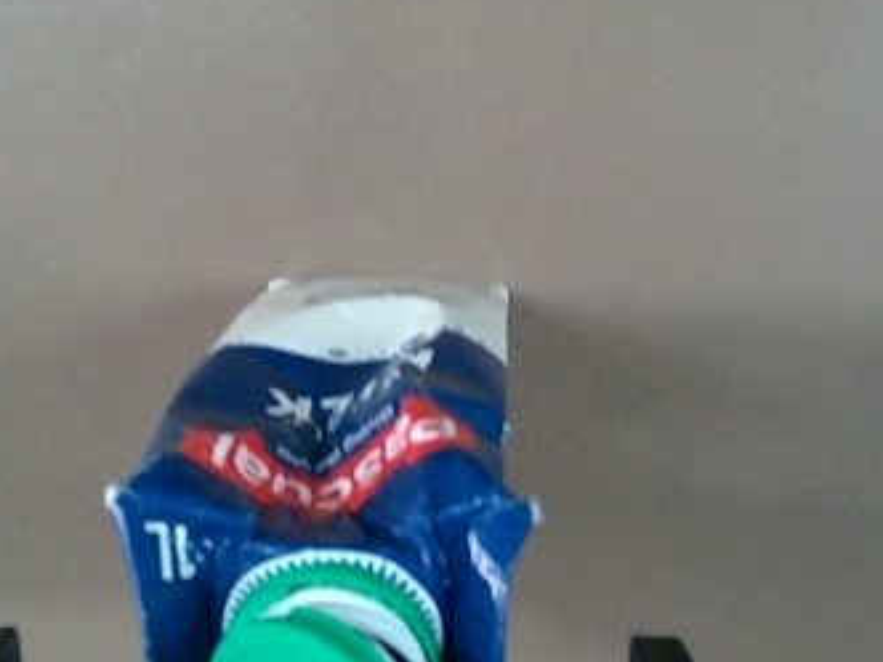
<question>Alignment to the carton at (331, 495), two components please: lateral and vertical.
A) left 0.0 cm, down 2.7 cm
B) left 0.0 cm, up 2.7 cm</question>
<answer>B</answer>
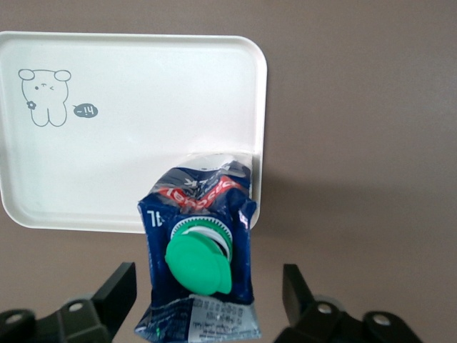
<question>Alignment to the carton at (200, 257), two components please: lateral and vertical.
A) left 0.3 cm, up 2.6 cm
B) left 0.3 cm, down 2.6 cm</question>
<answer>A</answer>
